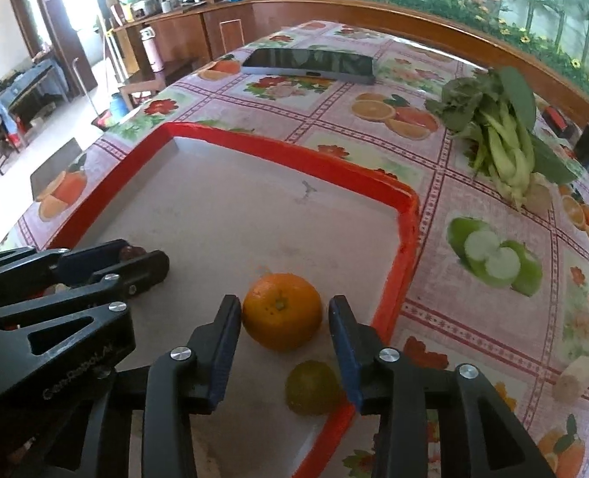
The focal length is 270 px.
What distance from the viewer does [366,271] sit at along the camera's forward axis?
0.147m

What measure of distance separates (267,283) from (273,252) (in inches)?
1.64

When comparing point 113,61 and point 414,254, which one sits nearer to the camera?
point 414,254

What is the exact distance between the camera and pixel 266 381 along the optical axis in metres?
0.118

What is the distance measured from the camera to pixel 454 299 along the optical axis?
5.35 inches

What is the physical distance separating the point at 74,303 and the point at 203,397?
60 millimetres

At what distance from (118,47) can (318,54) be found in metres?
1.908

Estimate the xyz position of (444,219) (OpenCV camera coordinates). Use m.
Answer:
(0.102, -0.012, 0.165)

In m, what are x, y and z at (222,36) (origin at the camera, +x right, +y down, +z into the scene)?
(-0.336, -0.980, 1.021)

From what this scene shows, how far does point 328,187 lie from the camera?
170 mm

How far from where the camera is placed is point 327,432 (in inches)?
3.46

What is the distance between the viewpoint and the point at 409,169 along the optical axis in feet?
0.630

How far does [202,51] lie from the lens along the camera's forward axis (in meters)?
1.070

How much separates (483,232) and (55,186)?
37.6 centimetres

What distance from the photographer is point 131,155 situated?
177 millimetres

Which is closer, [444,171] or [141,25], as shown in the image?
[444,171]

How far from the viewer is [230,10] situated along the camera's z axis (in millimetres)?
912

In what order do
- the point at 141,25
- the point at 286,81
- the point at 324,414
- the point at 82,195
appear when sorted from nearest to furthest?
the point at 324,414
the point at 82,195
the point at 286,81
the point at 141,25

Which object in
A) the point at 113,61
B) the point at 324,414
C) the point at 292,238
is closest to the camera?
the point at 324,414

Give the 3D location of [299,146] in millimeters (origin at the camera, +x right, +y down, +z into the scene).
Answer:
(4, -57, 163)

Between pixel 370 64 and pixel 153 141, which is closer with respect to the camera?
pixel 153 141

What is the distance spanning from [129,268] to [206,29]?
4.461 feet

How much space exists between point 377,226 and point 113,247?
0.161 meters
